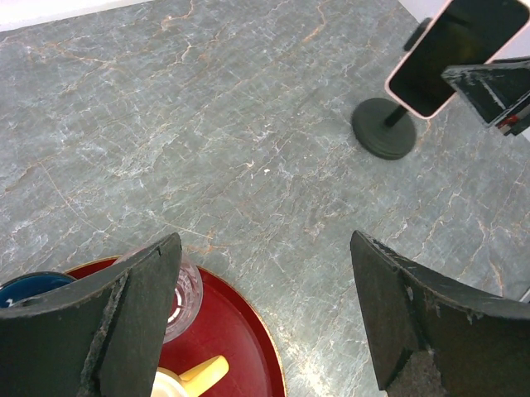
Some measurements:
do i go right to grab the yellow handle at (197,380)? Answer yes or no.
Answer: No
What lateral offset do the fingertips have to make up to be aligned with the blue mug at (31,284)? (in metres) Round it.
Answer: 0.19 metres left, approximately.
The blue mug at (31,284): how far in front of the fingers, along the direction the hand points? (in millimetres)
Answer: That'd be 32 millimetres.
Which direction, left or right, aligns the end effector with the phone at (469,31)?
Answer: Right for the phone at (469,31).
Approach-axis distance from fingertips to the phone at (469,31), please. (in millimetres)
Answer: Roughly 261 millimetres ahead of the tips.
